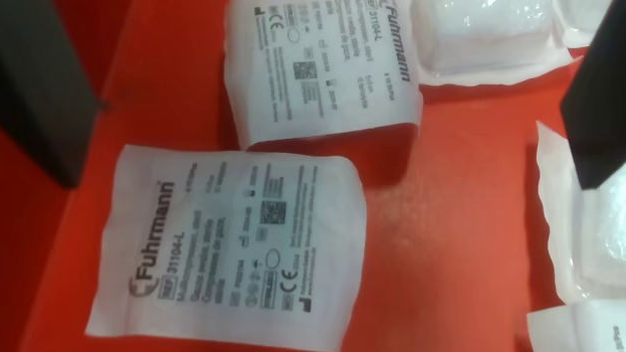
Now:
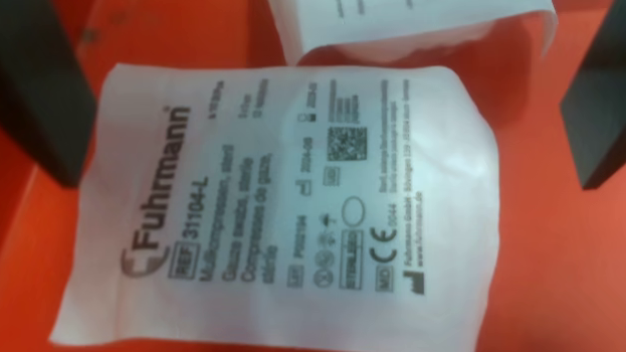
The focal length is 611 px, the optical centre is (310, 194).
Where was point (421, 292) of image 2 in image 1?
[308, 311]
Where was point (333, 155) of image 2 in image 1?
[263, 220]
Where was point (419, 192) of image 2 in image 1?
[314, 247]
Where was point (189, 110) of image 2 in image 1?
[173, 184]
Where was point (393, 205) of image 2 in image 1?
[297, 255]
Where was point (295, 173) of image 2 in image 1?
[239, 231]
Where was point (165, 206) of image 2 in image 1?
[156, 251]
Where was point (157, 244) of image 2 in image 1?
[151, 276]
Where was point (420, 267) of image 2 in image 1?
[309, 295]
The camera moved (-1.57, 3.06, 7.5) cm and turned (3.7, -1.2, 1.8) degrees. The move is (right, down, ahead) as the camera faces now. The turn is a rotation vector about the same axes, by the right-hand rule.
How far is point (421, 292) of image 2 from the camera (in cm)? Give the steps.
Same point in image 1: (308, 311)
Lens distortion: small
Corrected for the turn = (308, 311) rotated by (-3.7, 1.2, -1.8) degrees = (325, 352)
Shift in x = 325 − 421 = -96 px
Pixels from centre = 325 − 310 = 15 px
Depth = (focal length × move right − pixels from centre × move ahead) ÷ shift = (611 × (-1.57) − 15 × 7.5) ÷ (-96) = (-959.27 − 112.5) ÷ (-96) = -1071.77 ÷ (-96) = 11.2 cm
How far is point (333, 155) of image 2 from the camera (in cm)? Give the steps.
Same point in image 1: (263, 220)
Lens distortion: small
Corrected for the turn = (263, 220) rotated by (-3.7, 1.2, -1.8) degrees = (277, 261)
Shift in y = 261 − 155 = 106 px
Pixels from centre = 261 − 194 = 67 px
Depth = (focal length × move down − pixels from centre × move ahead) ÷ shift = (611 × 3.06 − 67 × 7.5) ÷ 106 = (1869.66 − 502.5) ÷ 106 = 1367.16 ÷ 106 = 12.9 cm
